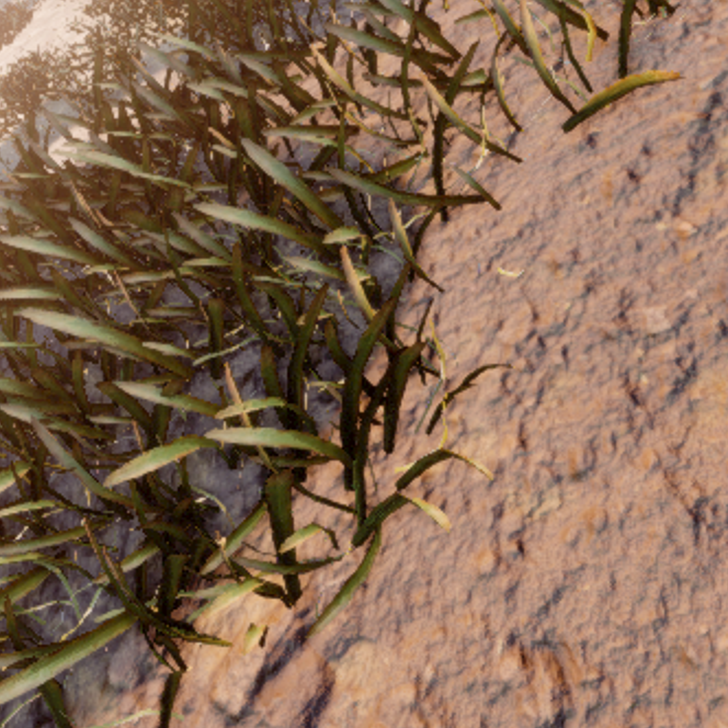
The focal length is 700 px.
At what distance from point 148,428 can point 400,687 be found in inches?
69.6

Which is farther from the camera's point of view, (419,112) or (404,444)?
(419,112)

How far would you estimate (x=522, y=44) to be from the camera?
3.45m

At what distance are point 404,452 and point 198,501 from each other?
0.99 meters

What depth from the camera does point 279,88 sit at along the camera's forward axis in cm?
478

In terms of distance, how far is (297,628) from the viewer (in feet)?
8.86

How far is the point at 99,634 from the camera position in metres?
2.86

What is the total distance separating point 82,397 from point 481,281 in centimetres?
224

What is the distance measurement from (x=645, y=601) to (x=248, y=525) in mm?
1434

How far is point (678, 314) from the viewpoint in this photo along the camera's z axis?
2.40 m

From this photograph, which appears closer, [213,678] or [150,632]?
[213,678]

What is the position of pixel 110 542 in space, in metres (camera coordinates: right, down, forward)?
(-1.16, 0.79, 3.59)

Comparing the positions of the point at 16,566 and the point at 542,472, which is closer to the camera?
the point at 542,472

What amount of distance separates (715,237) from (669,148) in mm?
571

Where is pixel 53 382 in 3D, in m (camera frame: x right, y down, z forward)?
(-1.59, 0.06, 3.86)

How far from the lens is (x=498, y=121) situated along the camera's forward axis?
3554 millimetres

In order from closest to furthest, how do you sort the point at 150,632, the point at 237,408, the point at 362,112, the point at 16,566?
1. the point at 237,408
2. the point at 150,632
3. the point at 16,566
4. the point at 362,112

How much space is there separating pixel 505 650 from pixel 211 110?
375cm

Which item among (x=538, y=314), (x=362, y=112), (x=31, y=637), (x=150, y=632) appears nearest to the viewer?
(x=538, y=314)

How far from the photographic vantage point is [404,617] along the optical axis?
2.46 meters

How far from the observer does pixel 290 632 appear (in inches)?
107

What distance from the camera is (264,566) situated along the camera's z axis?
2.58m

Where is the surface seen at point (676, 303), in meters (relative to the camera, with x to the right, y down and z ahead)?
(1.12, -0.22, 2.43)
